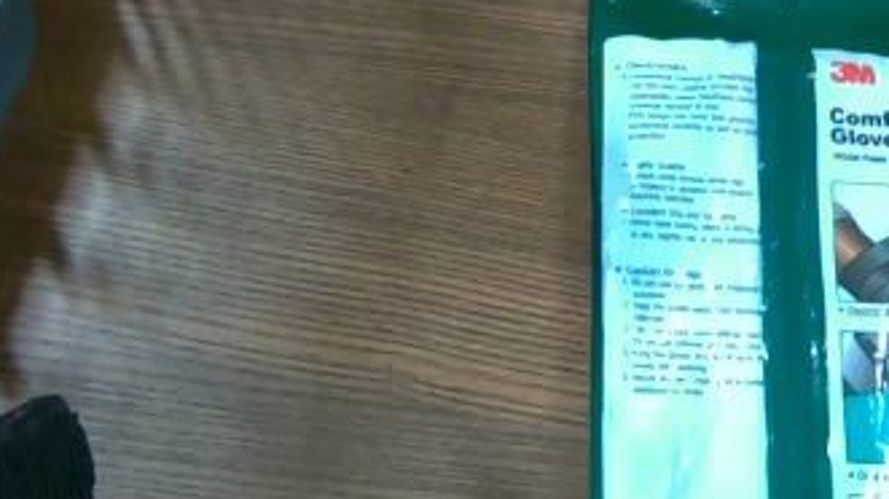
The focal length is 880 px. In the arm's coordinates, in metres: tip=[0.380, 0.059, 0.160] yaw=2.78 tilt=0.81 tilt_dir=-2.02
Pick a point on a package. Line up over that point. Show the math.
Package: pixel (796, 398)
Spot straight below the gripper: (483, 450)
Offset right in the picture ~ 0.092 m
Offset up in the picture ~ 0.017 m
Picture right, in the arm's axes = (cos(yaw), sin(yaw)) = (cos(2.78), sin(2.78)) = (-0.935, 0.354)
Picture up, in the arm's axes = (-sin(yaw), cos(yaw)) = (-0.354, -0.935)
Move = offset right * picture right + offset up * picture up = 0.092 * (-0.935, 0.354) + 0.017 * (-0.354, -0.935) = (-0.092, 0.017) m
New position = tip + move = (0.380, 0.059) + (-0.092, 0.017) = (0.288, 0.076) m
Distance to move = sqrt((-0.092)**2 + 0.017**2) = 0.094 m
Lined up already (within 0.02 m)? 0.094 >= 0.02, so no
